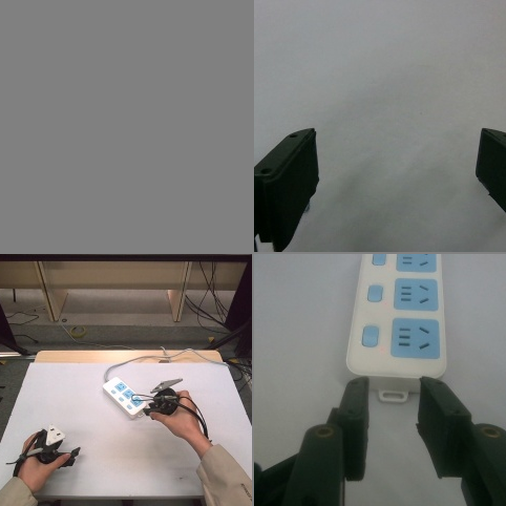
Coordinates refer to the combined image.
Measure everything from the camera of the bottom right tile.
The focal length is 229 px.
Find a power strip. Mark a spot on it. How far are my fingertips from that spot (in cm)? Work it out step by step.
Where the fingertips would meet: at (392, 397), depth: about 11.2 cm
Power strip: at (404, 317), depth: about 17.4 cm
Forward = object depth - fingertip depth = 17.4 - 11.2 = 6.2 cm
Right of the fingertips: about 1.5 cm
Down from the fingertips: about -5.6 cm
Distance = sqrt(forward^2 + right^2 + down^2) = sqrt(6.2^2 + 1.5^2 + (-5.6)^2) = 8.5 cm
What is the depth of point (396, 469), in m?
0.157
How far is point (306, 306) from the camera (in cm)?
21.8
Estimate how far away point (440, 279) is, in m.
0.189
